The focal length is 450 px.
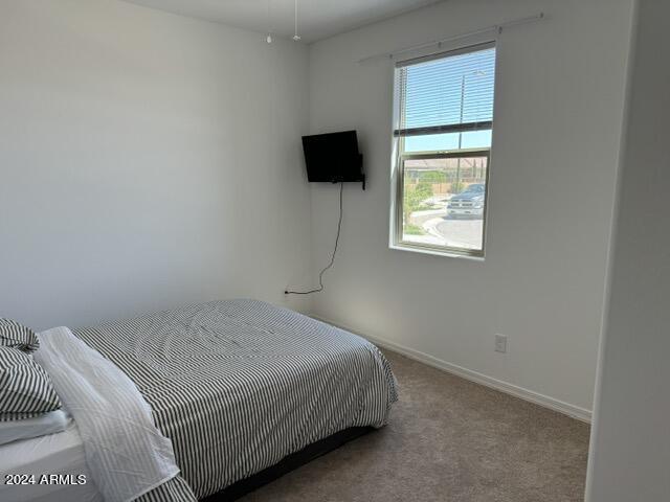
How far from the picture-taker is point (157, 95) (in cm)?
334

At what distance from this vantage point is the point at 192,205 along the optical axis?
11.8ft

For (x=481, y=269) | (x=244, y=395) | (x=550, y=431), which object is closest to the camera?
(x=244, y=395)

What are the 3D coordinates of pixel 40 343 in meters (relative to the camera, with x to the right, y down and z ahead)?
(-1.48, 0.46, 2.24)

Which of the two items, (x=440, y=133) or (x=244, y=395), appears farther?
(x=440, y=133)

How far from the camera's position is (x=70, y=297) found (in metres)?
3.12

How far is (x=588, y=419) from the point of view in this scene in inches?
103

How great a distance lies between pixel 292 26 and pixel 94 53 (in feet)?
4.94

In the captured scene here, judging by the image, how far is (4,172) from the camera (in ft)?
9.14

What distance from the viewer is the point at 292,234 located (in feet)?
14.0

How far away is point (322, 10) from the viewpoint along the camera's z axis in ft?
10.8

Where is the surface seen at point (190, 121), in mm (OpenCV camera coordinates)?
(-1143, -1019, 3514)

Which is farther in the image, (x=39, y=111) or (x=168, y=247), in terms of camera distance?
(x=168, y=247)

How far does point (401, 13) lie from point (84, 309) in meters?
3.16

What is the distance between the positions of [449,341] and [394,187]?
1.27m

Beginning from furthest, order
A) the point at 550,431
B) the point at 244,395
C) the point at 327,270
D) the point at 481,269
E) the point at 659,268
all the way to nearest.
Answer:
the point at 327,270, the point at 481,269, the point at 550,431, the point at 244,395, the point at 659,268

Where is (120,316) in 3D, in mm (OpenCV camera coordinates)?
(-1608, 492, 3350)

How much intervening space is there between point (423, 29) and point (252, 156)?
1.71m

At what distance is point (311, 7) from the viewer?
3.21m

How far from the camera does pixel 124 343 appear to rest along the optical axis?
7.86 feet

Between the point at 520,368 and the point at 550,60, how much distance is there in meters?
1.92

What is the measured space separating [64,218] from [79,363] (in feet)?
4.65

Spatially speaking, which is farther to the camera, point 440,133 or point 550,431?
point 440,133
